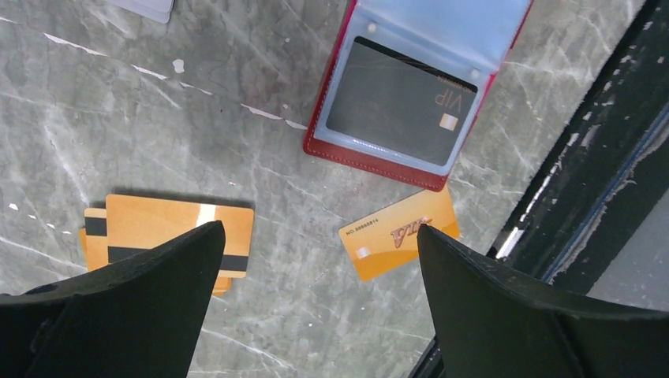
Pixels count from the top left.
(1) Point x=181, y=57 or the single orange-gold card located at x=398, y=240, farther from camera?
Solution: The single orange-gold card located at x=398, y=240
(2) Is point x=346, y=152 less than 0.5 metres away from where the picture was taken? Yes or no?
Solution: Yes
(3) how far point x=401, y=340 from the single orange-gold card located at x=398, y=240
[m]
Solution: ~0.108 metres
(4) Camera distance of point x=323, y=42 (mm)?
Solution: ~193 millimetres
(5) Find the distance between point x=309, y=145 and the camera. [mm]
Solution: ~209 millimetres
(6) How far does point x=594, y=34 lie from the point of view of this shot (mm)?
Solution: ~221 millimetres
